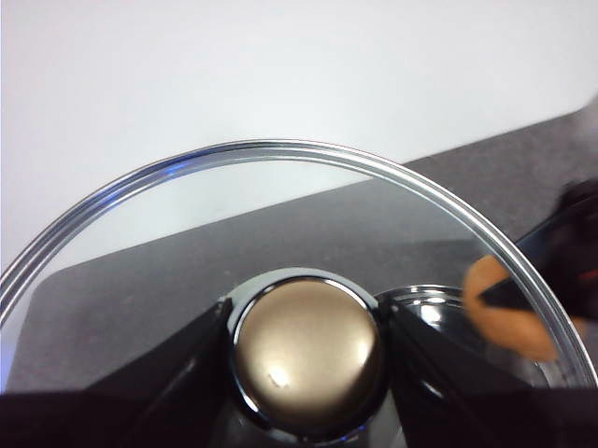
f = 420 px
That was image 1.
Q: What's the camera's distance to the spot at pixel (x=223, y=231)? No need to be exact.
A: 86 centimeters.
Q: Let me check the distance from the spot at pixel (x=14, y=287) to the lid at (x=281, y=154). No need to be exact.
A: 12 centimeters.
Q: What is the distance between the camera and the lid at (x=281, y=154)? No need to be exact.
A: 19 centimeters.
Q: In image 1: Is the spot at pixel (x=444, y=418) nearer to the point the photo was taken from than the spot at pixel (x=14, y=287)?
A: Yes.
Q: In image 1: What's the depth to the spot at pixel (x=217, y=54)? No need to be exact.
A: 70 centimeters.
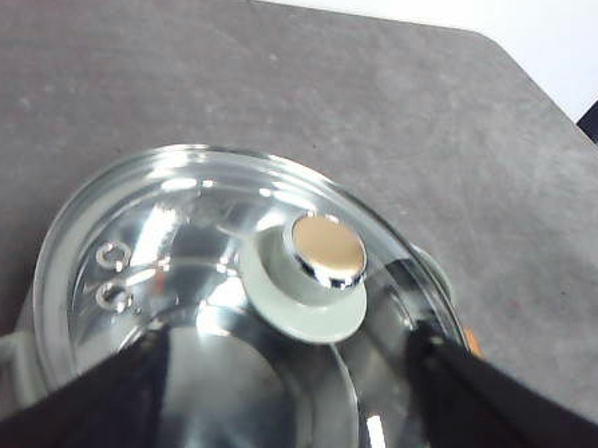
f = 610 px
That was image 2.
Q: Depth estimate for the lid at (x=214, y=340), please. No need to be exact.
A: 39 centimeters.
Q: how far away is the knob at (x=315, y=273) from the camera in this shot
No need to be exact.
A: 27 centimeters.
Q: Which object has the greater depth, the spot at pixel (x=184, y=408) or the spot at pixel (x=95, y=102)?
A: The spot at pixel (x=95, y=102).
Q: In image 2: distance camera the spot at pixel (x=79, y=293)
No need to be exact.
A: 30 centimeters.
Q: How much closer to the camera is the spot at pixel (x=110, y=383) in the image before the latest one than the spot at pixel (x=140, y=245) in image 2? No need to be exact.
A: 26 centimeters.
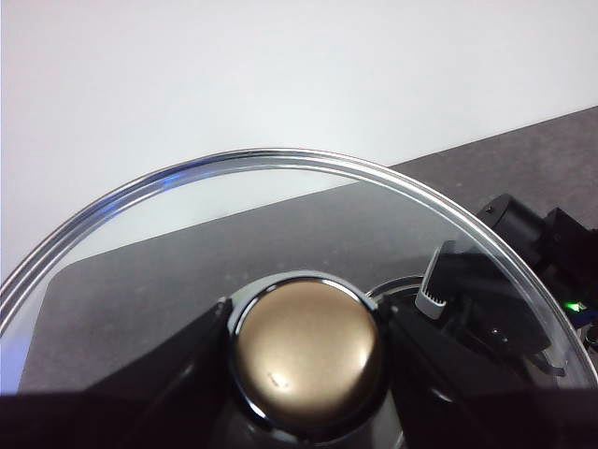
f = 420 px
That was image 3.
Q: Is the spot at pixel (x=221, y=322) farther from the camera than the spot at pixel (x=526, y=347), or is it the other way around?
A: The spot at pixel (x=526, y=347).
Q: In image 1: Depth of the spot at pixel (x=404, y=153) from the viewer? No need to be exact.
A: 95 centimeters.
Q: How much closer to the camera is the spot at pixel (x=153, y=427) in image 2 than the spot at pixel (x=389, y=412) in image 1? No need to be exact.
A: 3 centimeters.
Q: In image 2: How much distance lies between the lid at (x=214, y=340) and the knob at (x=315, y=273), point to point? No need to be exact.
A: 15 centimeters.
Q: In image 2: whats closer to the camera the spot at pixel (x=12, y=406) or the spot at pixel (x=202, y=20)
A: The spot at pixel (x=12, y=406).
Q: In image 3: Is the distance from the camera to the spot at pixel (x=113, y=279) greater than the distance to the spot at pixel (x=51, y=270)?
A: Yes.
